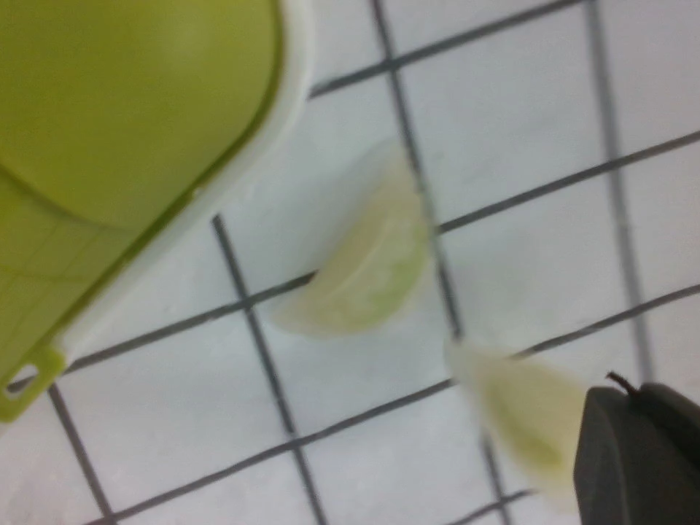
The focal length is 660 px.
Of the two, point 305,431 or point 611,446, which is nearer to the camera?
point 611,446

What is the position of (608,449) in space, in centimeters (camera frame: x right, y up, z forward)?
(3.9, -2.8, 9.7)

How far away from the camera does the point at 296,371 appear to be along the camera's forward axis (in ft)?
0.58

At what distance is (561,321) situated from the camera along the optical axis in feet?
0.62

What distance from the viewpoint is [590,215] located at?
0.18 metres

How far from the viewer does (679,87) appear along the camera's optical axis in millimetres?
178

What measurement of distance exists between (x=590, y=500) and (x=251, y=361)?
0.10 meters

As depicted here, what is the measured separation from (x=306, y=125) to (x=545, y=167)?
0.216 ft

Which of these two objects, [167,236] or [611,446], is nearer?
[611,446]

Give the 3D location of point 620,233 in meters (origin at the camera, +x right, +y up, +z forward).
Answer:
(0.077, 0.008, 0.185)

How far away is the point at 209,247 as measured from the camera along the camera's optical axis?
0.17 m

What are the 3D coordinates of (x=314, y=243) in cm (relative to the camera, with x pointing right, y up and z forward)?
(-0.9, 0.5, 17.2)

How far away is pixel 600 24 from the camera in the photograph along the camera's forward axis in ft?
0.56

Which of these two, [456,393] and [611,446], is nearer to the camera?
[611,446]

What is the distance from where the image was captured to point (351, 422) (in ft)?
0.60

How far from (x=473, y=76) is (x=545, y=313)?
0.228ft

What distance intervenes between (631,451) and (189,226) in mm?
113

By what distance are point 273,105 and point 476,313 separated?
0.259 ft

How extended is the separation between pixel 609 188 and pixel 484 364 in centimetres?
6.0

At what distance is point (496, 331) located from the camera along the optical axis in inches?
7.34

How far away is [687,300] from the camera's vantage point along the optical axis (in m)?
0.19
